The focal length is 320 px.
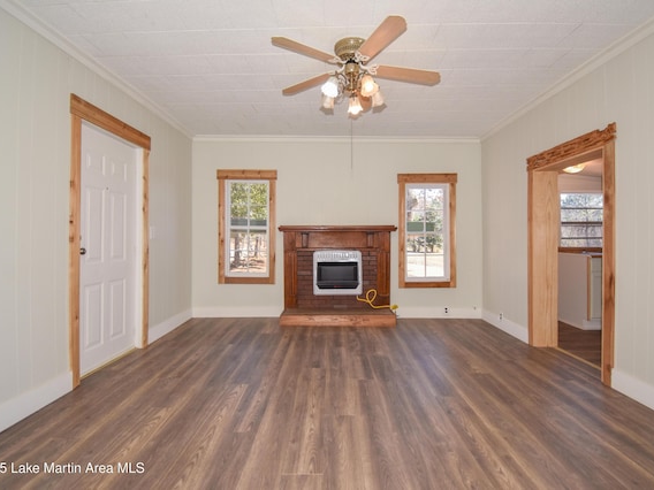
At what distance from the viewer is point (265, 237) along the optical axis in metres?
5.00

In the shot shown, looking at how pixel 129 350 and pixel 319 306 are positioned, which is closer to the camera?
pixel 129 350

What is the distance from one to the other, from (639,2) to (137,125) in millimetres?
4326

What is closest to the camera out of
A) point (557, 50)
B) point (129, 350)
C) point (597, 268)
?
point (557, 50)

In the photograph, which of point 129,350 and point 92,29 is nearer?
point 92,29

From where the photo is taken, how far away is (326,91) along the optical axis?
7.50 ft

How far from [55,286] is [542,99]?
4794 millimetres

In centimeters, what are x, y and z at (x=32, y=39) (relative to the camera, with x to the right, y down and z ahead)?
(-202, -142, 229)

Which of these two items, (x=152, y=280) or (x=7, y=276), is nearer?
(x=7, y=276)

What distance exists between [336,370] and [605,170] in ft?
9.23

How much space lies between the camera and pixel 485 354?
328 centimetres

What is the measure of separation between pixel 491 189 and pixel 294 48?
3630mm

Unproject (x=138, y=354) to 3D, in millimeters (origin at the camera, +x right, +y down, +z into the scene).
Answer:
(-1911, 1119, 3350)

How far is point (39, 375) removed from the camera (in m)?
2.30

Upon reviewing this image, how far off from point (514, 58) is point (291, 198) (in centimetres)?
321

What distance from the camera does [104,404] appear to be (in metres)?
2.32

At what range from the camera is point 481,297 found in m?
4.89

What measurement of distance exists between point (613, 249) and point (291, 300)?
146 inches

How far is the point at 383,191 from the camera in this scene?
4.97 meters

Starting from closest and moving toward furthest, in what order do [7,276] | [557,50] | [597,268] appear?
[7,276] < [557,50] < [597,268]

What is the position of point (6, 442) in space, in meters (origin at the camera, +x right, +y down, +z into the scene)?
(-1.83, 1.13, 1.89)

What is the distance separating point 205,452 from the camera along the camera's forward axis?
1.77 meters

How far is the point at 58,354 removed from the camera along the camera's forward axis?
247 cm
